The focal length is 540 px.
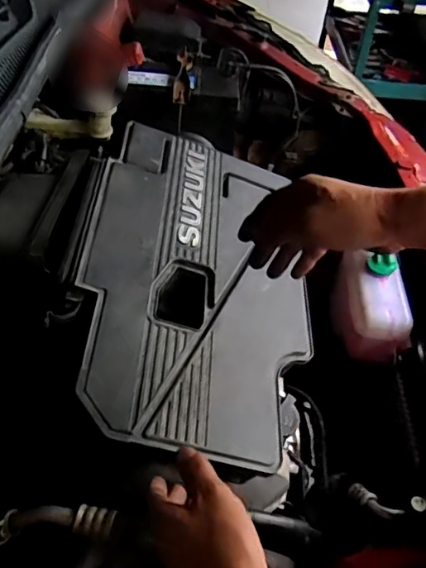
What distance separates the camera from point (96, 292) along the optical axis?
1.837 ft

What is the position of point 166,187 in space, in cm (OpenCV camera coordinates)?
(-6.0, -12.6, 70.2)

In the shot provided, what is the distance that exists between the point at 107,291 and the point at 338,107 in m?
0.753

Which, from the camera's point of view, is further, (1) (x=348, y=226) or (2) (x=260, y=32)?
(2) (x=260, y=32)

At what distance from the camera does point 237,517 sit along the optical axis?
1.200 ft

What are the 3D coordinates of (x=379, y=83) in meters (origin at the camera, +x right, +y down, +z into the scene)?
(0.635, -0.765, 2.096)

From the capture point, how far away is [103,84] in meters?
0.881

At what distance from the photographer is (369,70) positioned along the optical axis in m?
2.167

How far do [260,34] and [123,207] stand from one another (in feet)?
2.256

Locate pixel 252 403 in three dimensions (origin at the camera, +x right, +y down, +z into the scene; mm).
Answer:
(42, 127, 574)

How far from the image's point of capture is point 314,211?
441mm

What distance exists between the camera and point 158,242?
2.075ft

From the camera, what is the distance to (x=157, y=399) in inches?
20.29

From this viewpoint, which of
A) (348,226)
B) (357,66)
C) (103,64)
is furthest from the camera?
(357,66)

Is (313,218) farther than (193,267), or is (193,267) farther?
(193,267)

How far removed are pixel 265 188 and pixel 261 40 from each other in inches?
20.02

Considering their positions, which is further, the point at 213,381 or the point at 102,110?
the point at 102,110

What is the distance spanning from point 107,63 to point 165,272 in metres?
0.463

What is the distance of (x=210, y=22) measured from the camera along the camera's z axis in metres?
1.148

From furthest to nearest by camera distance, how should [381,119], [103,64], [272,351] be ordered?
[381,119]
[103,64]
[272,351]

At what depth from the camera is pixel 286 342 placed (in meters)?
0.627

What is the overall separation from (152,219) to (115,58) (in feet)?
1.342

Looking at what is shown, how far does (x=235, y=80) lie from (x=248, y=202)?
1.285 feet
